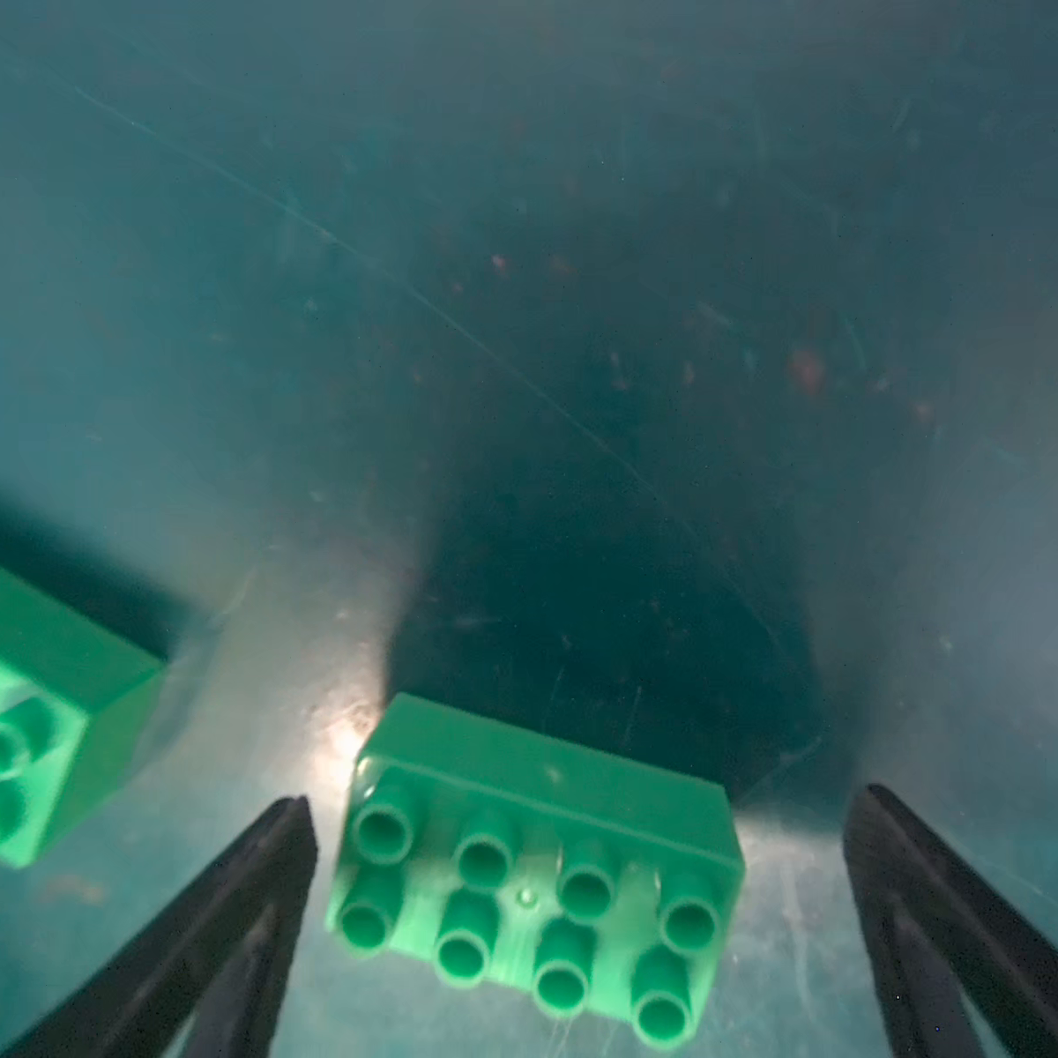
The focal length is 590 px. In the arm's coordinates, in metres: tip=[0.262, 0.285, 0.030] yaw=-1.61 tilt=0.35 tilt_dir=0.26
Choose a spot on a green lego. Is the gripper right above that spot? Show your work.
Green lego: at (540, 865)
Where the gripper would land: (547, 835)
Error right in the picture: about -0.001 m
Error up in the picture: about -0.004 m
Picture right, in the arm's axes = (cos(yaw), sin(yaw)) = (cos(-1.61), sin(-1.61)) = (-0.039, -0.999)
Picture up, in the arm's axes = (-sin(yaw), cos(yaw)) = (0.999, -0.039)
Move = error right * picture right + error up * picture up = -0.001 * (-0.039, -0.999) + (-0.004) * (0.999, -0.039) = (-0.004, 0.001) m
Target = tip + move = (0.262, 0.285) + (-0.004, 0.001) = (0.258, 0.286) m
Distance to move = sqrt((-0.004)^2 + 0.001^2) = 0.004 m
Lined up (within 0.02 m)? 0.004 < 0.02, so yes
